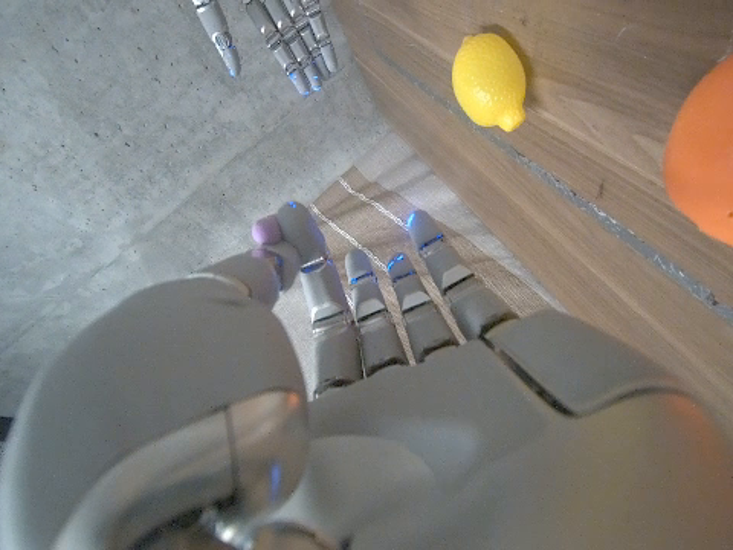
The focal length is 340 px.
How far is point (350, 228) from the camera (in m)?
0.82
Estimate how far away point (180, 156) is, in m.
0.77
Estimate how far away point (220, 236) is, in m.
0.94
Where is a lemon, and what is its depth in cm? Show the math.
Location: (487, 69)
Opposite edges: (452, 82), (524, 82)
Apparent span = 524 - 452 = 72 px
Real span: about 5.9 cm
Distance = focal length * real span / apparent span = 340 * 5.9 / 72 = 27.9 cm
